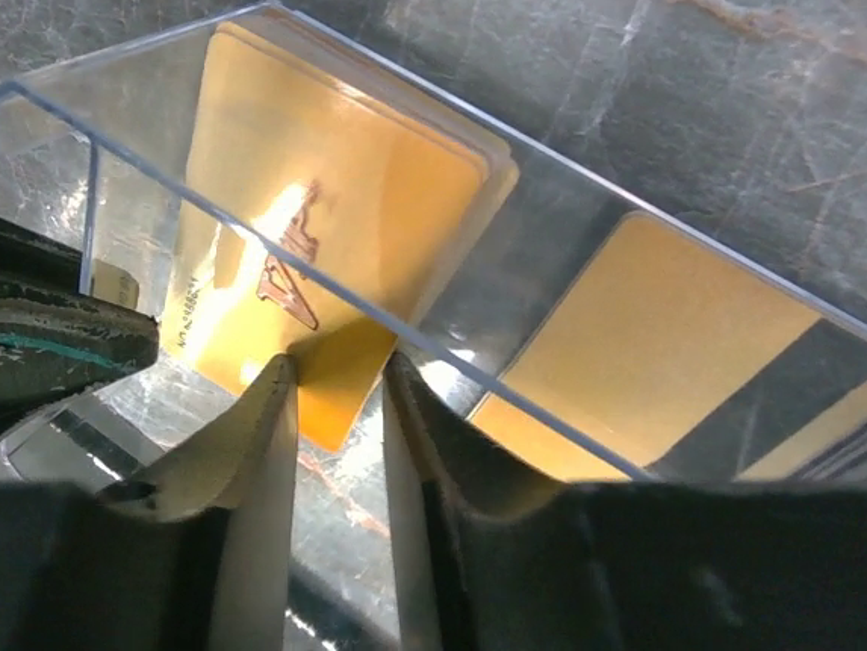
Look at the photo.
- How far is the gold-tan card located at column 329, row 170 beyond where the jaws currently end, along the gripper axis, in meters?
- Approx. 0.011 meters.
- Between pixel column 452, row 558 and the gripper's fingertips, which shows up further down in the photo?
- Pixel column 452, row 558.
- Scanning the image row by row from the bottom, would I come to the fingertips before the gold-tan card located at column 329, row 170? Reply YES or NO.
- YES.
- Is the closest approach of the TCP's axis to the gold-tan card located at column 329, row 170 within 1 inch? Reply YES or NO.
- NO
